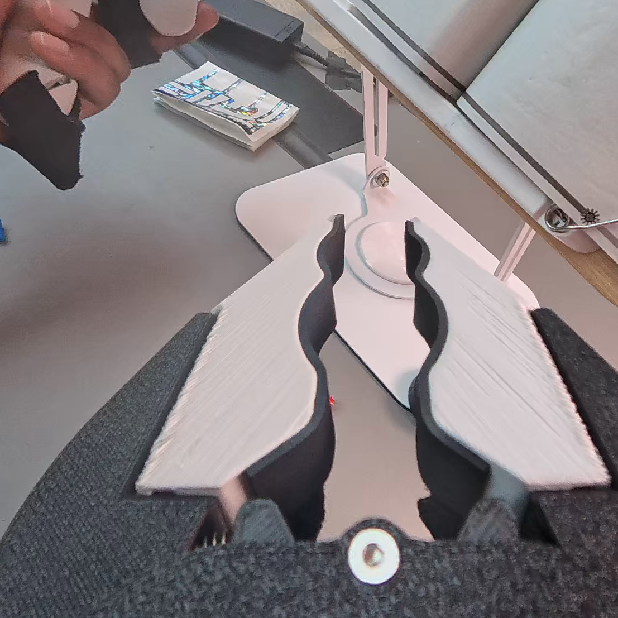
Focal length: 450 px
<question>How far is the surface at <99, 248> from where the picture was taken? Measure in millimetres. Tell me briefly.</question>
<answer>Roughly 313 mm.</answer>
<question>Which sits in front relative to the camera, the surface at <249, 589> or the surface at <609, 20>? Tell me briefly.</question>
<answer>The surface at <249, 589>.</answer>
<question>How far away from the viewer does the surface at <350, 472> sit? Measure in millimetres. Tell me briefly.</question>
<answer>About 259 mm.</answer>
